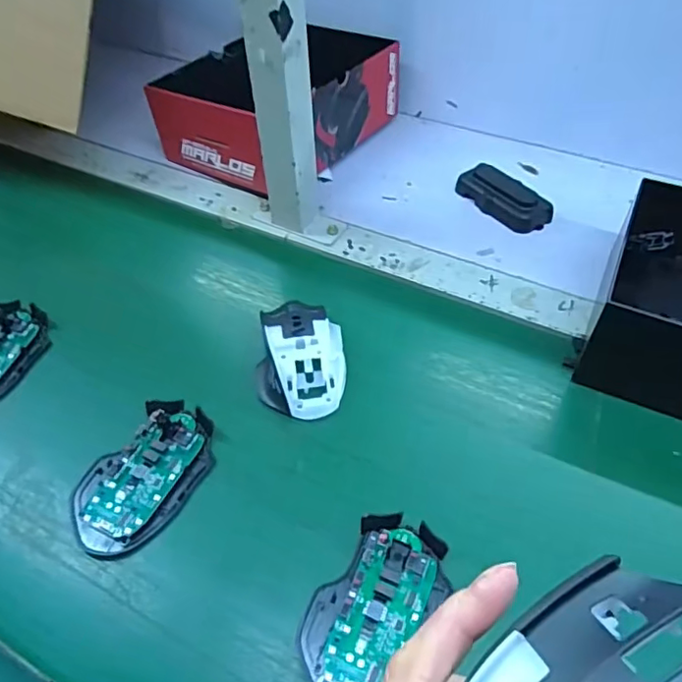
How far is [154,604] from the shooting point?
0.353 meters

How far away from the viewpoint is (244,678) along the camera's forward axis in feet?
1.061

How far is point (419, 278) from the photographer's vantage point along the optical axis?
0.541m

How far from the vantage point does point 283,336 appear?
44.9 cm

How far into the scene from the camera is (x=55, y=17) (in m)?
0.534

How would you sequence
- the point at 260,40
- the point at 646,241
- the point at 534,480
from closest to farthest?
the point at 534,480 → the point at 260,40 → the point at 646,241

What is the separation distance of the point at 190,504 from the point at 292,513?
7.2 centimetres

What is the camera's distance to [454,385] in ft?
1.497

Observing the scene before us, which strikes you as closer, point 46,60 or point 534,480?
point 534,480

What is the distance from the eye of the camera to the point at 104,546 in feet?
1.225

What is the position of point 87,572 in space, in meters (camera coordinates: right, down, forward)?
(-0.161, 0.148, 0.363)

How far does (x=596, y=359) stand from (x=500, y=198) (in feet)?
0.782

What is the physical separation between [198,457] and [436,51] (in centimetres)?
55.9

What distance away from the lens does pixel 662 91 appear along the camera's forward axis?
2.041 ft

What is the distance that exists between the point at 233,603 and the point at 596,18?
673 mm

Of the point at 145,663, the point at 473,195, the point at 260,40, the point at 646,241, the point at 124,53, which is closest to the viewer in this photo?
the point at 145,663

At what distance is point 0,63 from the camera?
54.3 cm

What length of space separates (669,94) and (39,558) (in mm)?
736

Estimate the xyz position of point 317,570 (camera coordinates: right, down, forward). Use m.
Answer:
(-0.014, 0.145, 0.357)

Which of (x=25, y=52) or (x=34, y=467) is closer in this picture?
(x=34, y=467)

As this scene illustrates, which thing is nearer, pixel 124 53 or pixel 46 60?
pixel 46 60

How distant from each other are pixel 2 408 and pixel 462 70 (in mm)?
613

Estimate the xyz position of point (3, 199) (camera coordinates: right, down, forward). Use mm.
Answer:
(-373, -156, 632)
